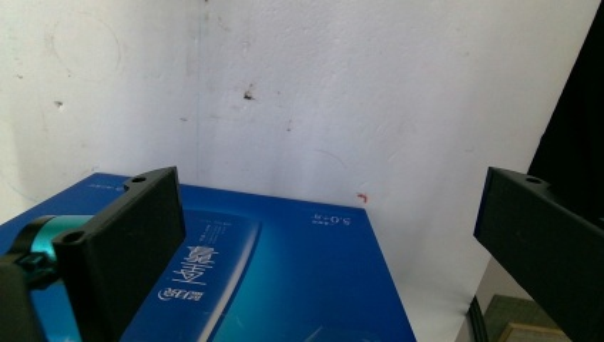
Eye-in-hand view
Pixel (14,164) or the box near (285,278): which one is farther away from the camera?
Checking pixel (14,164) against the box near (285,278), the farther from the camera turns out to be pixel (14,164).
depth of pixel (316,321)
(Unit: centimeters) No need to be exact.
The distance from the camera to pixel (316,321) is 16 cm.
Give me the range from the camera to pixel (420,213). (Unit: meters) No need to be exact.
Relative to the camera, pixel (420,213) sits at a depth of 0.30 m.
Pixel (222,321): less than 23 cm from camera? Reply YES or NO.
YES.
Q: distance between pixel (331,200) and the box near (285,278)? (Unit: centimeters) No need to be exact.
The distance from pixel (331,200) to the box near (285,278) is 12 cm.
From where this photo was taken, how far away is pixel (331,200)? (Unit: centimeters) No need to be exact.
The camera sees pixel (331,200) at a depth of 29 cm.
